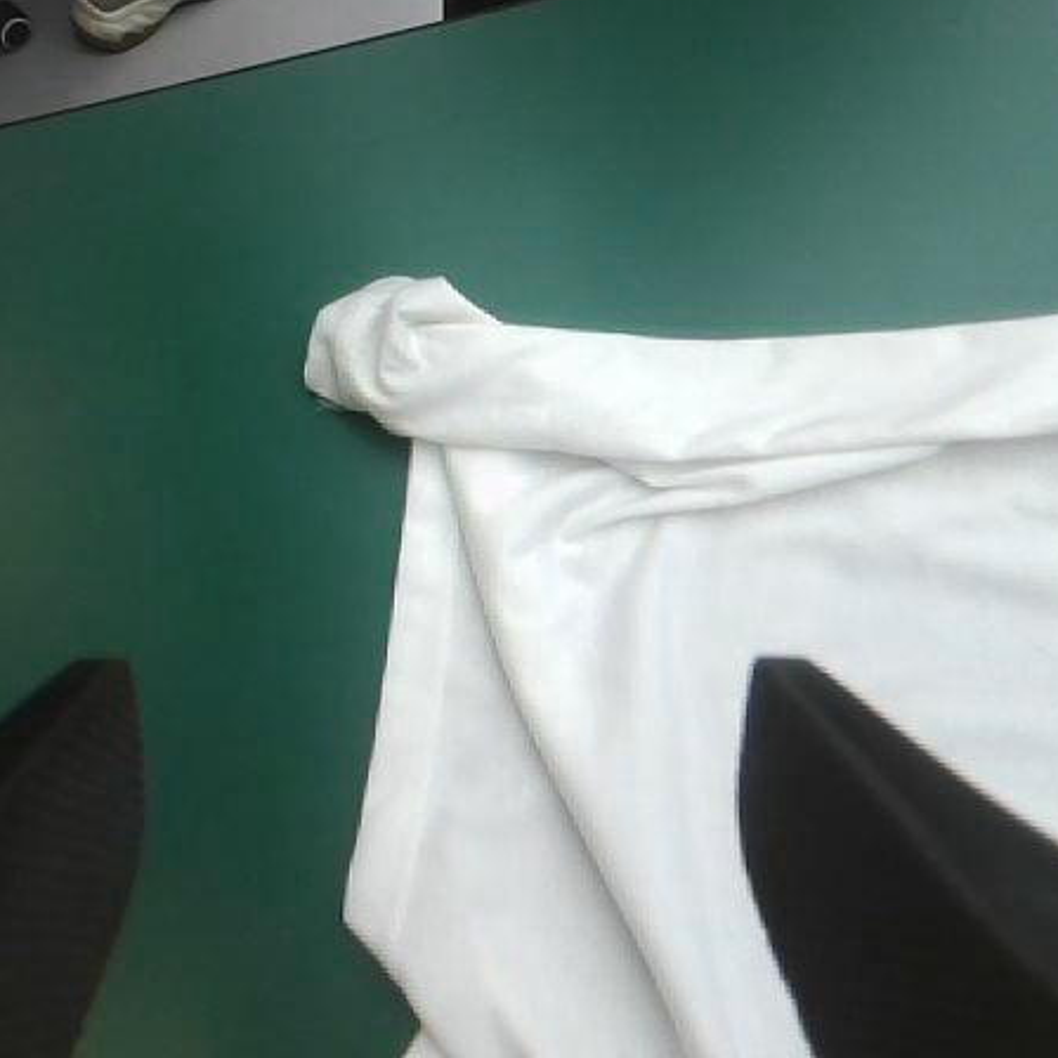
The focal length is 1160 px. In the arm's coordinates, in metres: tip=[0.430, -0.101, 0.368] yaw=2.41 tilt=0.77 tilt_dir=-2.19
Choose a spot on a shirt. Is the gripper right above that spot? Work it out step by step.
Shirt: pixel (778, 539)
Going straight down, the gripper lands at: (543, 871)
Error right in the picture ≈ 0.087 m
Error up in the picture ≈ 0.105 m
Picture right, in the arm's axes = (cos(yaw), sin(yaw)) = (cos(2.41), sin(2.41)) = (-0.744, 0.668)
Picture up, in the arm's axes = (-sin(yaw), cos(yaw)) = (-0.668, -0.744)
Move = error right × picture right + error up × picture up = 0.087 × (-0.744, 0.668) + 0.105 × (-0.668, -0.744) = (-0.135, -0.020) m
New position = tip + move = (0.430, -0.101) + (-0.135, -0.020) = (0.295, -0.121) m
Distance to move = √((-0.135)² + (-0.020)²) = 0.136 m
Lined up (within 0.02 m)? 0.136 ≥ 0.02, so no
